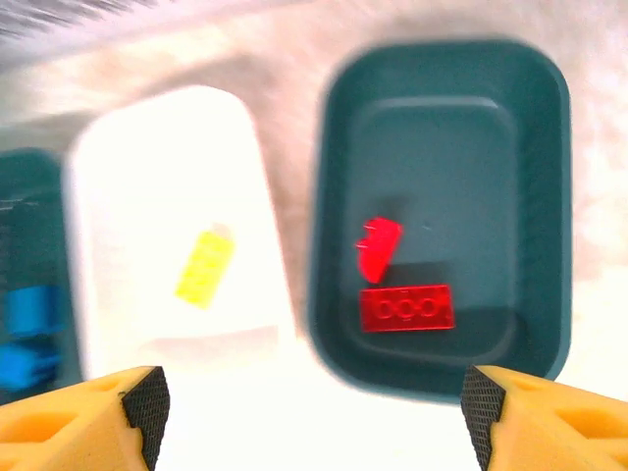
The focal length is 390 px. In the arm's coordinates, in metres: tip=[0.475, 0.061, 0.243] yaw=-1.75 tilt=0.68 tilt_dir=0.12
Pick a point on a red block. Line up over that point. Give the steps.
Red block: at (399, 308)
Going straight down, the gripper lands at: (379, 335)
Gap right in the picture ≈ 0.017 m
Gap up in the picture ≈ 0.020 m
Picture right, in the arm's axes = (cos(yaw), sin(yaw)) = (cos(-1.75), sin(-1.75)) = (-0.178, -0.984)
Picture up, in the arm's axes = (-sin(yaw), cos(yaw)) = (0.984, -0.178)
Move = gap right · picture right + gap up · picture up = 0.017 · (-0.178, -0.984) + 0.020 · (0.984, -0.178) = (0.017, -0.020) m
Target = tip + move = (0.475, 0.061) + (0.017, -0.020) = (0.492, 0.041) m
Length of the move = √(0.017² + (-0.020)²) = 0.026 m
Lined up before the move (within 0.02 m)? 0.026 ≥ 0.02, so no
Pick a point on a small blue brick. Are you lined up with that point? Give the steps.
Small blue brick: at (26, 367)
Going straight down, the gripper lands at: (379, 335)
Gap right in the picture ≈ -0.308 m
Gap up in the picture ≈ -0.029 m
Picture right, in the arm's axes = (cos(yaw), sin(yaw)) = (cos(-1.75), sin(-1.75)) = (-0.178, -0.984)
Picture up, in the arm's axes = (-sin(yaw), cos(yaw)) = (0.984, -0.178)
Move = gap right · picture right + gap up · picture up = -0.308 · (-0.178, -0.984) + (-0.029) · (0.984, -0.178) = (0.026, 0.308) m
Target = tip + move = (0.475, 0.061) + (0.026, 0.308) = (0.501, 0.369) m
Length of the move = √(0.026² + 0.308²) = 0.309 m
Lined up (within 0.02 m)? 0.309 ≥ 0.02, so no
